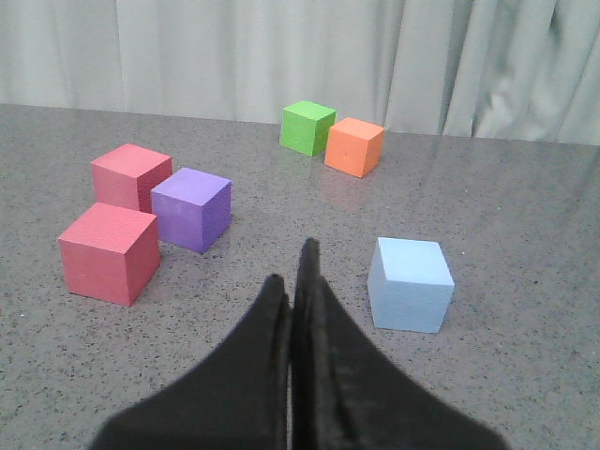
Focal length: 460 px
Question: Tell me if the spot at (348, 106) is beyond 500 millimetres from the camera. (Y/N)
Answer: Y

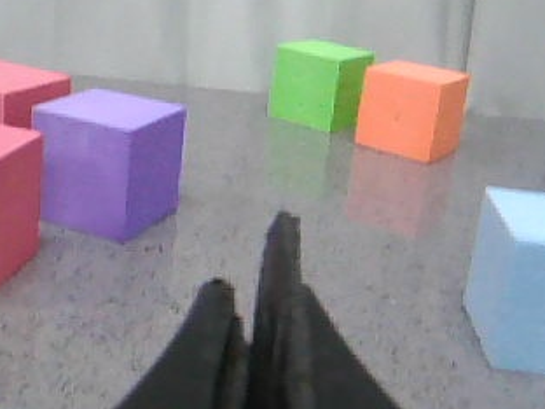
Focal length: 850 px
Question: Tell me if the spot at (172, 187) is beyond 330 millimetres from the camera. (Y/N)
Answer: Y

